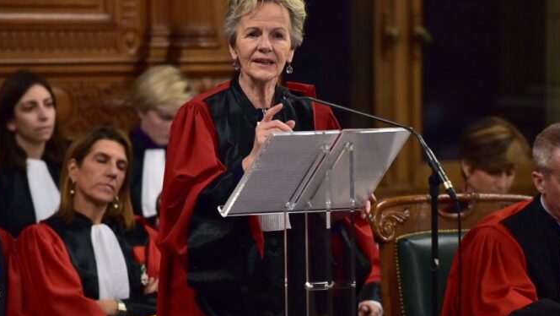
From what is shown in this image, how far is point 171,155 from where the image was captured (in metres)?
7.13

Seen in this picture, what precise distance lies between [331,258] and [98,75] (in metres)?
5.70

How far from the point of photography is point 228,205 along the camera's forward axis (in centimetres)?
636

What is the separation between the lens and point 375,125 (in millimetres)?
14618

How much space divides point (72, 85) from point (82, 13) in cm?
36

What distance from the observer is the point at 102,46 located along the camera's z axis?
12292mm

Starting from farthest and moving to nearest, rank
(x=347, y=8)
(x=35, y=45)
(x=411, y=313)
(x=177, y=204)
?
(x=347, y=8) → (x=35, y=45) → (x=411, y=313) → (x=177, y=204)

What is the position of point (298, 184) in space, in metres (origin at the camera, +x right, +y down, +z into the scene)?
(0.05, 0.07, 6.47)

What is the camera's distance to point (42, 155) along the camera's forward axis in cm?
1136

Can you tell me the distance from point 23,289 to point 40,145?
7.11ft

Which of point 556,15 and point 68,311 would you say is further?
point 556,15

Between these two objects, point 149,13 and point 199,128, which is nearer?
point 199,128

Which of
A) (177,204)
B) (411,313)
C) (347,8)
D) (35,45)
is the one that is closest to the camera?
(177,204)

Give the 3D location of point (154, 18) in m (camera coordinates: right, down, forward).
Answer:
(-0.64, -0.71, 12.56)

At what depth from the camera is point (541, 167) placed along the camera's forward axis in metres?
8.26

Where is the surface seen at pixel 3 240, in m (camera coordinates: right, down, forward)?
(-1.04, 0.31, 9.28)

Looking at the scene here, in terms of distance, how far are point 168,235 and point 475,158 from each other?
390 cm

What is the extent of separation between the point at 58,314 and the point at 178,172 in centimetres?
230

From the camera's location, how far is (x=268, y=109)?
701 cm

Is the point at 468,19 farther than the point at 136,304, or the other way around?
the point at 468,19

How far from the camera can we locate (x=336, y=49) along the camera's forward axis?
51.5 feet

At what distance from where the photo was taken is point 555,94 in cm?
1539

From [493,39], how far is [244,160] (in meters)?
9.60
